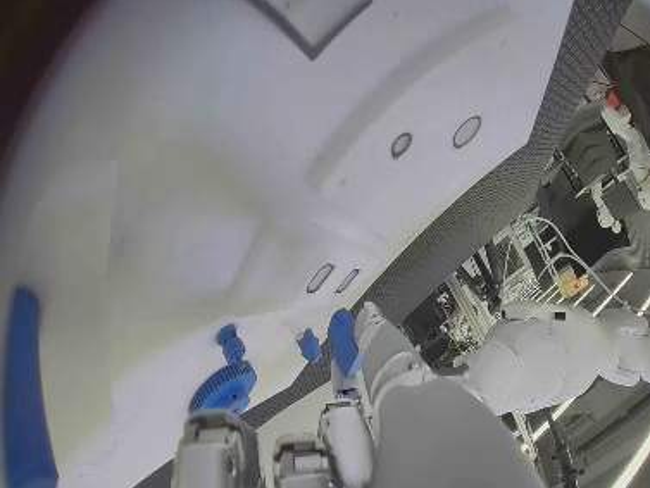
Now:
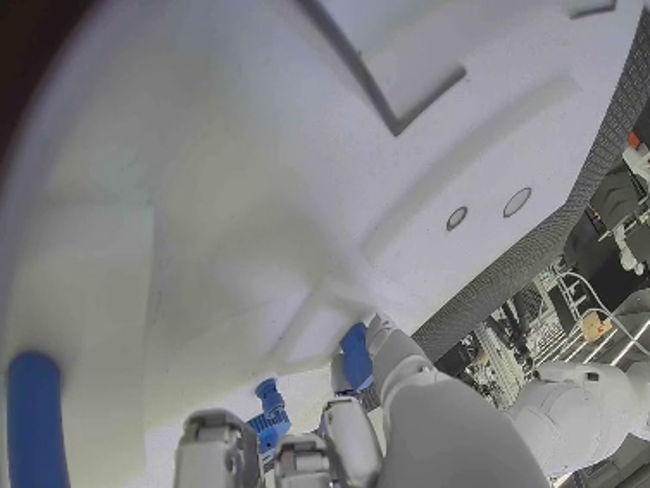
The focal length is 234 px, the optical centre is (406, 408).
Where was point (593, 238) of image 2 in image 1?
[570, 195]
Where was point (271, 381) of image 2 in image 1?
[231, 327]
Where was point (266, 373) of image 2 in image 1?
[225, 317]
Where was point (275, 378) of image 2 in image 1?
[234, 323]
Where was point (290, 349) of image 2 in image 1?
[246, 290]
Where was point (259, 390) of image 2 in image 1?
[220, 336]
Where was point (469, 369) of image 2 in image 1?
[445, 326]
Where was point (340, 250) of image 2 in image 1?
[284, 182]
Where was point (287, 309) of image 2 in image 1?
[238, 245]
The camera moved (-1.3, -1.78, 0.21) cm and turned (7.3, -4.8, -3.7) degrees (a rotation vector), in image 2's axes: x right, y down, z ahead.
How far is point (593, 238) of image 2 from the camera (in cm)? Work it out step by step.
Match in image 1: (570, 195)
Lens distortion: too large to triangulate
Depth ≈ 203.2 cm
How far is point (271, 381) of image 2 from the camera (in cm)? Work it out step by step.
Match in image 1: (231, 327)
Lens distortion: too large to triangulate
Depth ≈ 13.0 cm
